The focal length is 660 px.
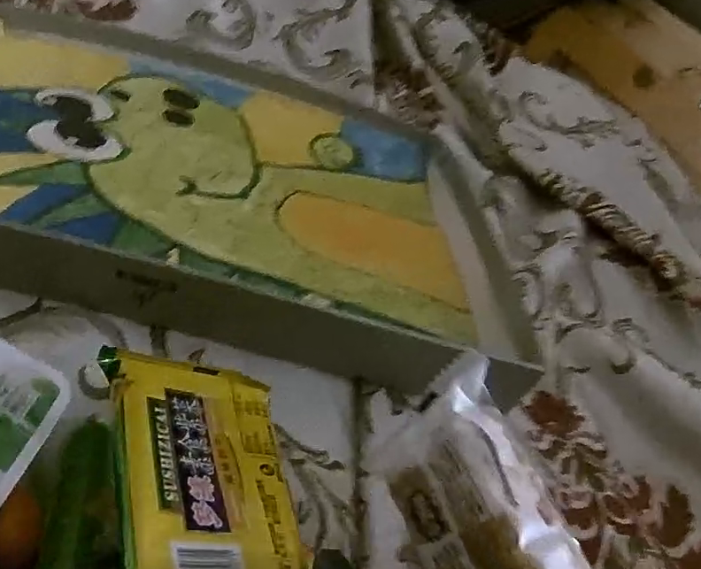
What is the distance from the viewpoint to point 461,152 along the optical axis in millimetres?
505

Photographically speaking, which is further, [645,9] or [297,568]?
[645,9]

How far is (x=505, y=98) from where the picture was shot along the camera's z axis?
589mm

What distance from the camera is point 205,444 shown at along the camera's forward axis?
0.17 meters

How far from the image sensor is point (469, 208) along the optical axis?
1.412 feet

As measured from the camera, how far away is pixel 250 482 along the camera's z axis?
16.8 centimetres

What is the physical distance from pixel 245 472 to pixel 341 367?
11.1 centimetres

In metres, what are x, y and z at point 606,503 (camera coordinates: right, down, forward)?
(0.139, 0.107, 0.314)

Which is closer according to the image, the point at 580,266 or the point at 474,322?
the point at 474,322

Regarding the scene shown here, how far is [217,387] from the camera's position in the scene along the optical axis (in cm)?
19.4

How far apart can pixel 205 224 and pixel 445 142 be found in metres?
0.24

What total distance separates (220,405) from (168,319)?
7.7 centimetres

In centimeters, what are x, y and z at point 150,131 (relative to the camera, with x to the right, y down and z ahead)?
(-11.6, -9.6, 37.9)

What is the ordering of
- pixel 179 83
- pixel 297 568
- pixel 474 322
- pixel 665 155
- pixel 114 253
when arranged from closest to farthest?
pixel 297 568
pixel 114 253
pixel 474 322
pixel 179 83
pixel 665 155

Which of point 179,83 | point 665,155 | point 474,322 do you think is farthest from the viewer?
point 665,155

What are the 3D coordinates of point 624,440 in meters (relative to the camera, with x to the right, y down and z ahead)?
(0.166, 0.084, 0.360)

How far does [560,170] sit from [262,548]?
0.47 metres

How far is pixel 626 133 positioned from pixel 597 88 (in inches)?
3.67

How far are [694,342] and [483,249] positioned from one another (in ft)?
0.55

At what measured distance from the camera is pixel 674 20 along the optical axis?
0.62 meters

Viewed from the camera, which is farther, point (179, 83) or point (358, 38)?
point (358, 38)

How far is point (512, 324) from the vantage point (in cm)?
33.0

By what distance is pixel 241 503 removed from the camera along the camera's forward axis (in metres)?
0.16
